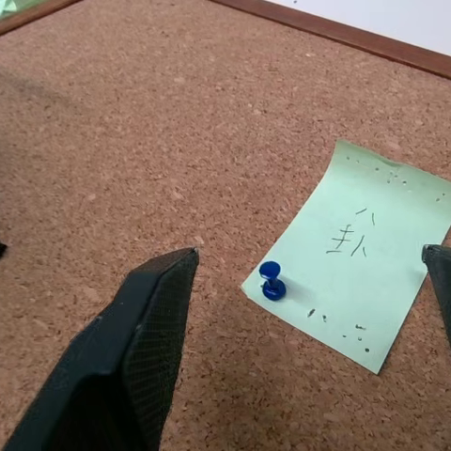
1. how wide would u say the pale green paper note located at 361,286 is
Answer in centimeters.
5.0
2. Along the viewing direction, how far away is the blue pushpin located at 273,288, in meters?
0.120
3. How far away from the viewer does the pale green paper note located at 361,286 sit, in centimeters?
12.3
